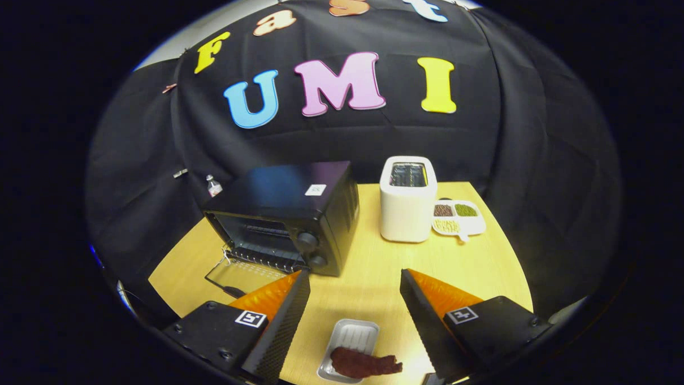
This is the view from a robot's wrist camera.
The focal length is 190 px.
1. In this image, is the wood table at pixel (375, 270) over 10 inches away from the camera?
yes
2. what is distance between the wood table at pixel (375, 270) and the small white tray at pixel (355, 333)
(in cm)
Close to 16.4 centimetres.
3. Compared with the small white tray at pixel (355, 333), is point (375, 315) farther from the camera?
yes
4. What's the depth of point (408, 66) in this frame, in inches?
I'd say 21.3 inches.
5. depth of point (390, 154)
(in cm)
The camera is 76.2 centimetres from point (390, 154).
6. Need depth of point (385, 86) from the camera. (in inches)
Depth: 24.0 inches.
